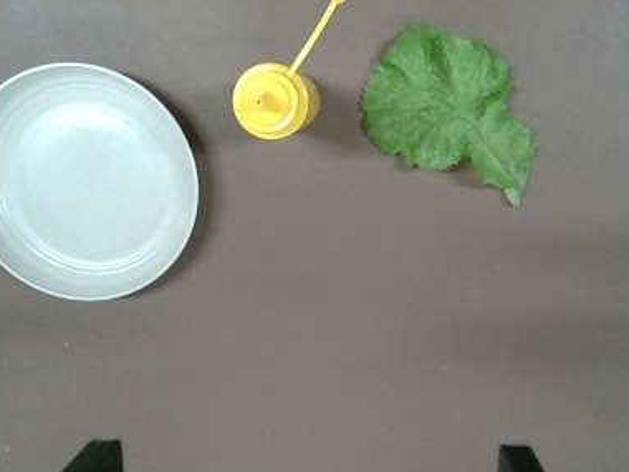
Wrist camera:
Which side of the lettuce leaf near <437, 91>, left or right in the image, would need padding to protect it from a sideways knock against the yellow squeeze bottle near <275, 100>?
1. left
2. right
1
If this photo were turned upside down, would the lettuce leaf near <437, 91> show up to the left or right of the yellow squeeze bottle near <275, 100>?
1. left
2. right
1
